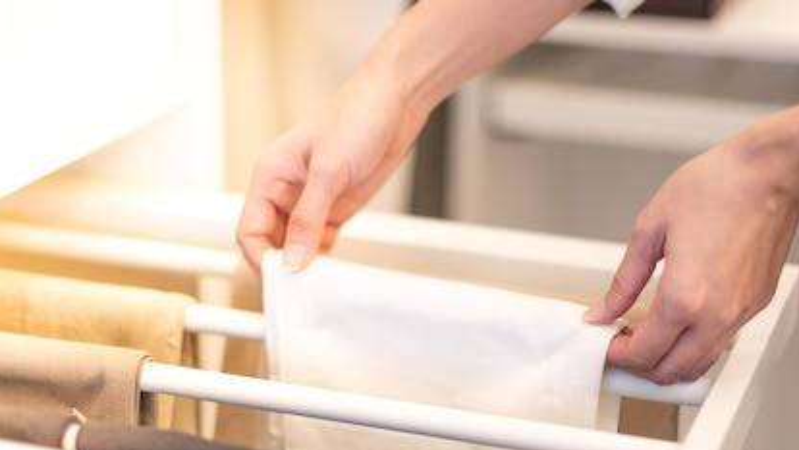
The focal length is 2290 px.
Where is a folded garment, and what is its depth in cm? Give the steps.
Position in the image: (437, 369)
Edges: (267, 323), (614, 420)
Size in the image = √((614 - 267)² + (420 - 323)²) = 360 px
Physical size ≈ 21.6 cm
Depth = focal length × physical size / size in the image = 2290 × 21.6 / 360 = 137.4 cm
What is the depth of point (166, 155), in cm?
158.9
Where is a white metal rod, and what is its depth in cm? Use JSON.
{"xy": [222, 267], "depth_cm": 145.9}
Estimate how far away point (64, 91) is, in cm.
145.1
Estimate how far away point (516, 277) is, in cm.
146.1
